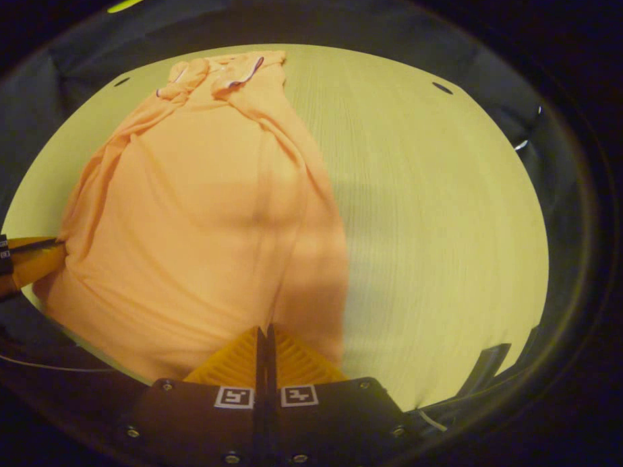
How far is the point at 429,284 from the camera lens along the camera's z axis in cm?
14.8

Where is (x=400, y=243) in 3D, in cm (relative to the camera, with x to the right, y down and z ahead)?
(6.9, 0.8, 15.7)

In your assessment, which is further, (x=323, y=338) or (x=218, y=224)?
(x=218, y=224)

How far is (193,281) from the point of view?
0.135 m

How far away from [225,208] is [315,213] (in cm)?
6.9

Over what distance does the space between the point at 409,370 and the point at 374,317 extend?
66 millimetres

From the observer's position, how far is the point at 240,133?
18.4cm

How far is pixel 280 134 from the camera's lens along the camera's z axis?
0.588 feet

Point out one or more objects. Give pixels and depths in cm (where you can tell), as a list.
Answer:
- shirt [196, 212]: 15.1 cm
- table [439, 226]: 16.7 cm
- cable [34, 364]

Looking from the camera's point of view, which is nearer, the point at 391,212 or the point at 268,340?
the point at 268,340

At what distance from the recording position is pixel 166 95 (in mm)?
187

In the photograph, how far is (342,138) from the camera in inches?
7.55

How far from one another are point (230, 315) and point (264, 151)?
153 millimetres

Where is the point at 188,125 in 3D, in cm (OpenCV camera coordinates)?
(-13.0, -14.3, 18.6)

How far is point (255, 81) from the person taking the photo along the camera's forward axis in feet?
0.748

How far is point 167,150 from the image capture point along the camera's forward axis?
17.0cm

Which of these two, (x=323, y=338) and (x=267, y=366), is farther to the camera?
(x=323, y=338)

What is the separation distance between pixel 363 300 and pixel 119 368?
23.0 centimetres
